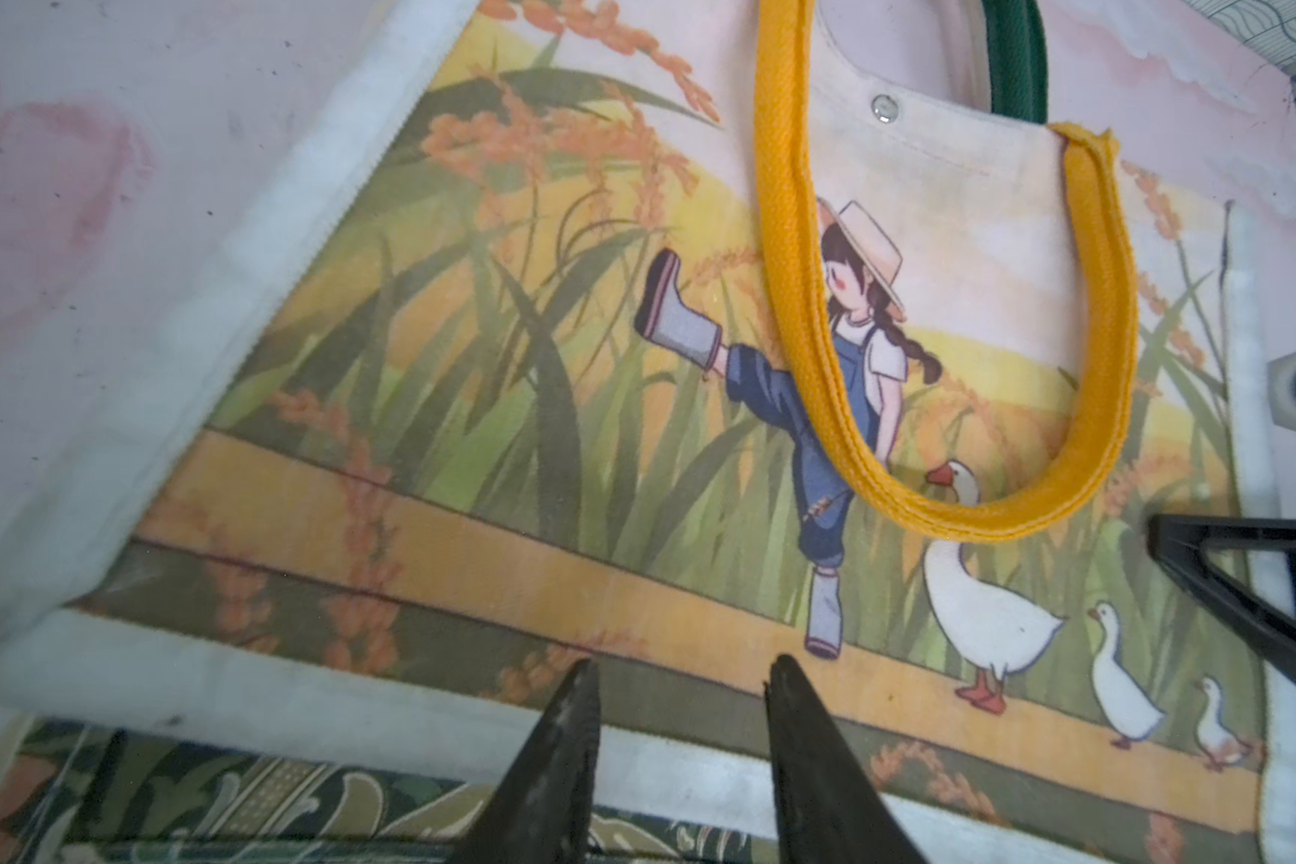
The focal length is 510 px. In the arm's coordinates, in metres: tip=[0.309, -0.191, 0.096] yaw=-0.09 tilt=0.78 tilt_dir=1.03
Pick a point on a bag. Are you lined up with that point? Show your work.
Bag: at (507, 469)
Spot straight below the gripper: (607, 629)
Offset right in the picture ≈ -0.031 m
Offset up in the picture ≈ 0.042 m
Picture right, in the arm's axes = (cos(yaw), sin(yaw)) = (cos(-0.09), sin(-0.09)) = (0.996, -0.090)
Picture up, in the arm's axes = (-sin(yaw), cos(yaw)) = (0.090, 0.996)
Move = offset right × picture right + offset up × picture up = -0.031 × (0.996, -0.090) + 0.042 × (0.090, 0.996) = (-0.027, 0.045) m
Target = tip + move = (0.309, -0.191) + (-0.027, 0.045) = (0.282, -0.146) m
Length of the move = √((-0.027)² + 0.045²) = 0.052 m
Lined up (within 0.02 m)? 0.052 ≥ 0.02, so no
